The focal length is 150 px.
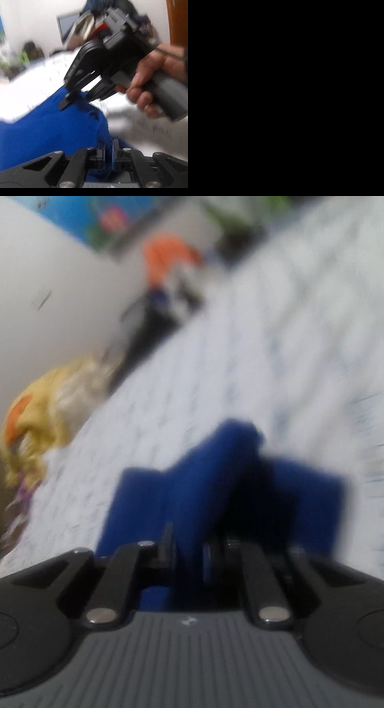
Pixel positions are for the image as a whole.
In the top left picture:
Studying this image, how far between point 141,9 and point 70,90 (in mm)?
2066

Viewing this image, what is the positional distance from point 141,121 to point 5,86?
83.9 centimetres

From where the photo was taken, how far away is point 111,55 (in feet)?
0.59

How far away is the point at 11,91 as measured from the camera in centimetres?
59.7

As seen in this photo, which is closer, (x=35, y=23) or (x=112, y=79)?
(x=112, y=79)

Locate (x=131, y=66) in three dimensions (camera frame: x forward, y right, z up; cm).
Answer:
(18.4, 4.9, 3.6)

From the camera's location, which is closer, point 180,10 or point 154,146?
point 154,146

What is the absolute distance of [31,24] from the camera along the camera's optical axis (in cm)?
241.4

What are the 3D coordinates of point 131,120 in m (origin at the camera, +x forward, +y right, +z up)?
(0.243, 0.065, -0.045)

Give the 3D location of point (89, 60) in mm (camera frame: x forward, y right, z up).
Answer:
(182, -6, 42)

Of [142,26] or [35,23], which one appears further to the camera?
[35,23]

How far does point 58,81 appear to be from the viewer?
0.51 metres

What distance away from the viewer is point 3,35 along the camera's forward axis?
212.4 cm

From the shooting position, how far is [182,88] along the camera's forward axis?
13.5 cm

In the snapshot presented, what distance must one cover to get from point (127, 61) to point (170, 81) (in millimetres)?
63

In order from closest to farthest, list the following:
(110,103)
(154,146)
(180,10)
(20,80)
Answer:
(154,146), (110,103), (20,80), (180,10)

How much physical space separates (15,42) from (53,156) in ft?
9.63

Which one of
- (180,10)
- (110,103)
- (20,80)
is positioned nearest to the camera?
(110,103)

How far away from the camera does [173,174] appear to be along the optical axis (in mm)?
57

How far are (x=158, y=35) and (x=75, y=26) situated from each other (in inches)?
46.25

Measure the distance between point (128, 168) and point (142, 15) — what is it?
2.07 meters

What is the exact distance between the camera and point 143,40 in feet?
0.53

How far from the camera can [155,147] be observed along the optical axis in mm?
179
